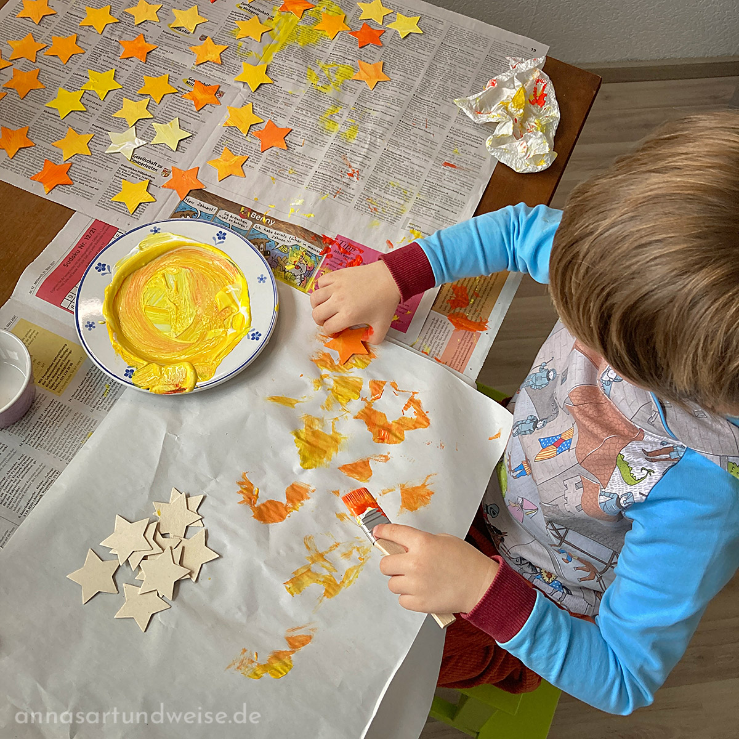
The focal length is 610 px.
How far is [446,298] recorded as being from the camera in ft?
2.34

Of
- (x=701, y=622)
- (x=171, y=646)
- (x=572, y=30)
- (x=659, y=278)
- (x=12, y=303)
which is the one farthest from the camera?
(x=572, y=30)

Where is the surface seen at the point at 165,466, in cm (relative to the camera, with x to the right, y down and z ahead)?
(-20, 10, 61)

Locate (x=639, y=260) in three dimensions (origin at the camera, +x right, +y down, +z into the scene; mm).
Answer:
(177, -71, 402)

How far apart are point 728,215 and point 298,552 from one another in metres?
0.45

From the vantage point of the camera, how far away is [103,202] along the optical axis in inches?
28.2

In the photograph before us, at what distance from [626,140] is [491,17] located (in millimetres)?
484

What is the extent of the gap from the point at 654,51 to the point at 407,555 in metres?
1.64

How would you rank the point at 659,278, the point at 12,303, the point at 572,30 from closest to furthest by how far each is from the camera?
1. the point at 659,278
2. the point at 12,303
3. the point at 572,30

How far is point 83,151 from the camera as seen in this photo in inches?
29.1

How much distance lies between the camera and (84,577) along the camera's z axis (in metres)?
0.56

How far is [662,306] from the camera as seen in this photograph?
40 centimetres

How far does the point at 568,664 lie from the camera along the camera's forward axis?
587 mm

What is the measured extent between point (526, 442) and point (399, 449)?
0.15 meters

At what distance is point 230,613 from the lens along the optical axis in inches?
22.4

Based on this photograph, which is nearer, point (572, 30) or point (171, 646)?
point (171, 646)

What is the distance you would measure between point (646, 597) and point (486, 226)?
40 cm

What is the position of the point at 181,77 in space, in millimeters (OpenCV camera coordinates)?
(-239, -372, 783)

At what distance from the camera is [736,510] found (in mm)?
513

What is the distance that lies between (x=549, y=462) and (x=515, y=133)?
1.30 feet

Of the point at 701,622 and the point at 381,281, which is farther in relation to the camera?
the point at 701,622

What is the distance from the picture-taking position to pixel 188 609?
0.57 meters

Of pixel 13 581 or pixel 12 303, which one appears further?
pixel 12 303
